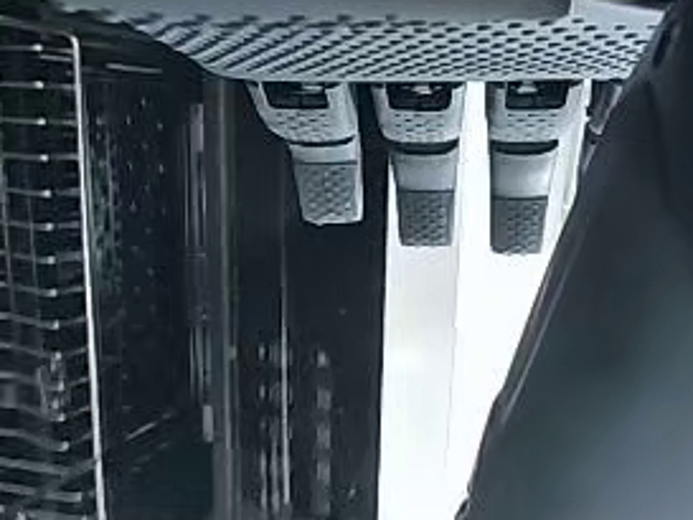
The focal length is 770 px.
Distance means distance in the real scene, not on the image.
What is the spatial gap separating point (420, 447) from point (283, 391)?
0.107 metres

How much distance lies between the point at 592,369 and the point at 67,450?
0.565 meters

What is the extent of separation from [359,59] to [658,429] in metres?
0.072

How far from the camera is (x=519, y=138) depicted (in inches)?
6.13

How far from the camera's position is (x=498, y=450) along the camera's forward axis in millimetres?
77

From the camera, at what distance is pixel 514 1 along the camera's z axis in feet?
0.206

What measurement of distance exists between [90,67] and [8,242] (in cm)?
13.2

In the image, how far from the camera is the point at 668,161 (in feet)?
0.186

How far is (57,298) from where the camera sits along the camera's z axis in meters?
0.544

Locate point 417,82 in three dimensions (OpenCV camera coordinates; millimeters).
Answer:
(12, -30, 129)

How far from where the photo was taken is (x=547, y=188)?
0.569 ft

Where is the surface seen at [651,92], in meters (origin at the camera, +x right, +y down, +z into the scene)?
(0.025, -0.014, 0.059)

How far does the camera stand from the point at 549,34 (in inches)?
3.60

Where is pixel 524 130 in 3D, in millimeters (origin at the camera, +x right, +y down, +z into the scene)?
(36, -27, 153)

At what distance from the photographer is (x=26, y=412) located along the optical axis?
0.574 m

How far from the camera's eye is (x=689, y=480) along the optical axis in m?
0.061
